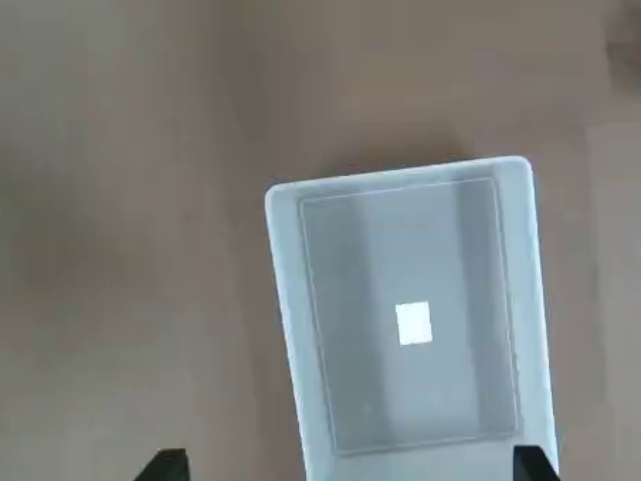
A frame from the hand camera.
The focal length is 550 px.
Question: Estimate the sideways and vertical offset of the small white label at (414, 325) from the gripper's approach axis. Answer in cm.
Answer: right: 3.8, down: 7.1

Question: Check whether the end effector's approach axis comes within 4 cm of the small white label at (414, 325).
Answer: no

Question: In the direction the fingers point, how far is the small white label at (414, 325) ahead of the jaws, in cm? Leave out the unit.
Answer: 44.3

